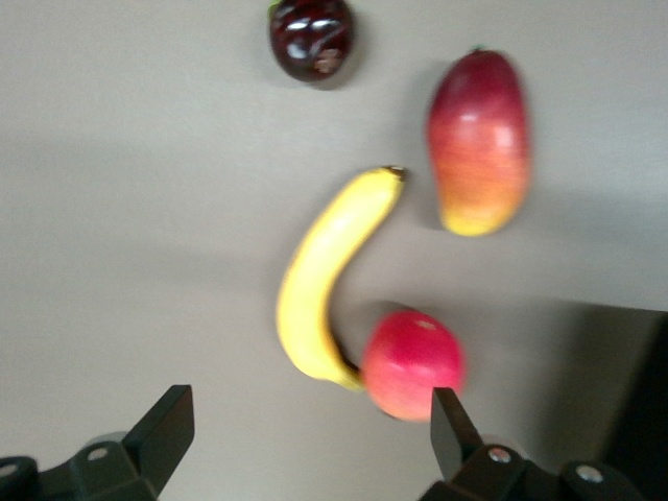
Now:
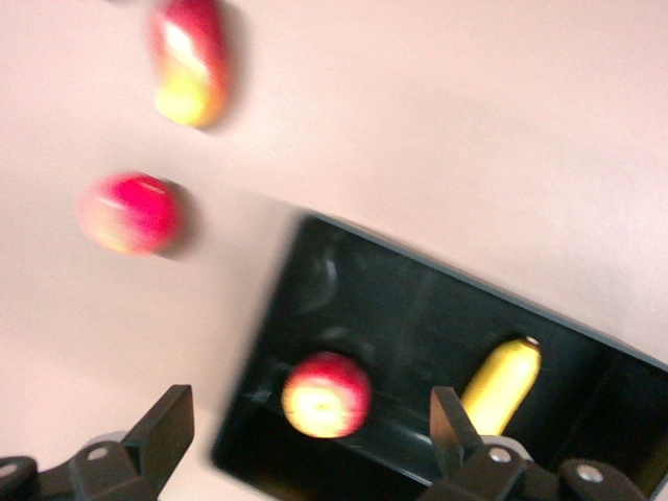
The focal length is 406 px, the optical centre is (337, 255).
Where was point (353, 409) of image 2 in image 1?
out of view
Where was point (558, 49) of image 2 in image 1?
out of view
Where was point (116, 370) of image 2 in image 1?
out of view
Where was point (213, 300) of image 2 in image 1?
[505, 427]
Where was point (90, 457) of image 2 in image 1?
on the gripper
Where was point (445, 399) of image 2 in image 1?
on the gripper
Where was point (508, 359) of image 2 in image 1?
out of view
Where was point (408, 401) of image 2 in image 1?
out of view
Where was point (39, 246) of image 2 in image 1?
[269, 393]
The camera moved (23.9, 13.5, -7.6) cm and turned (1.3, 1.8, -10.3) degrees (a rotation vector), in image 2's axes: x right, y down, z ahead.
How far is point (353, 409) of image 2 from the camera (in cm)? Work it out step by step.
Same point in image 1: out of view, so can't triangulate
Estimated depth: about 35.8 cm
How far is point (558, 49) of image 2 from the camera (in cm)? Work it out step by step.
Same point in image 1: out of view, so can't triangulate
Estimated depth: about 33.8 cm
